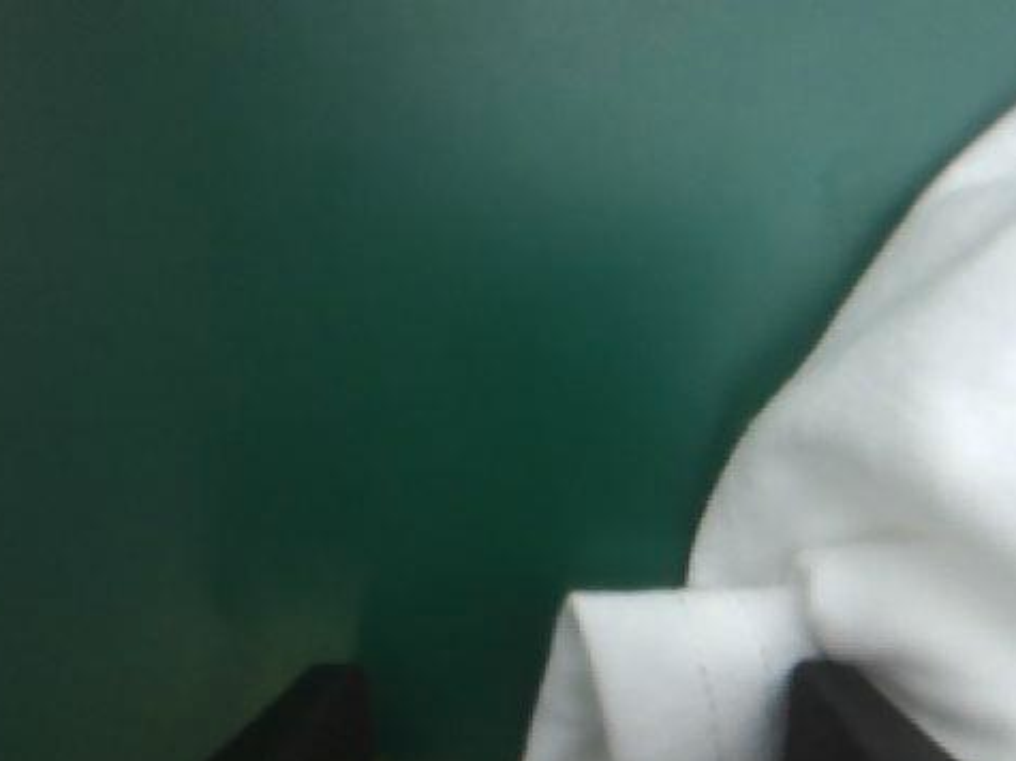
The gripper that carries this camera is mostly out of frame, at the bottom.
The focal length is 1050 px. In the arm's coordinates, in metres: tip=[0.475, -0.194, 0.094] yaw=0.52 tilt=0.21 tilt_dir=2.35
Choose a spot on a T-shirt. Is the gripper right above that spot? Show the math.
T-shirt: at (653, 730)
Where the gripper would land: (591, 737)
Offset right in the image ~ 0.007 m
Offset up in the image ~ 0.003 m
Image right, in the arm's axes = (cos(yaw), sin(yaw)) = (cos(0.52), sin(0.52)) = (0.868, 0.497)
Image up, in the arm's axes = (-sin(yaw), cos(yaw)) = (-0.497, 0.868)
Move = offset right * image right + offset up * image up = 0.007 * (0.868, 0.497) + 0.003 * (-0.497, 0.868) = (0.005, 0.006) m
Target = tip + move = (0.475, -0.194) + (0.005, 0.006) = (0.480, -0.188) m
Length of the move = sqrt(0.005**2 + 0.006**2) = 0.008 m
Lined up (within 0.02 m)? 0.008 < 0.02, so yes
